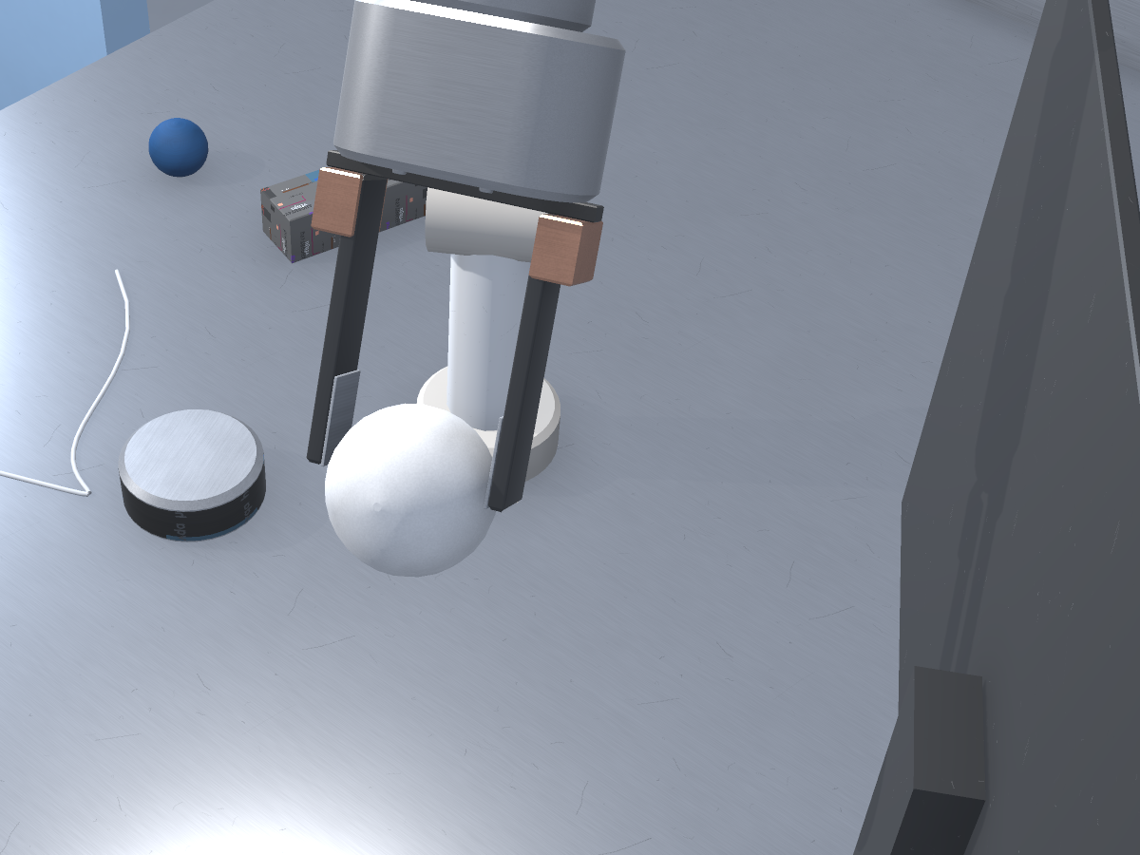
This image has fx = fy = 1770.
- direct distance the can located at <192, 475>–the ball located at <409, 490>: 1.4 feet
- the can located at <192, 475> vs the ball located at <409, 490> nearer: The ball
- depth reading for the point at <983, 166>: 4.5 feet
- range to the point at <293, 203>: 4.0 feet
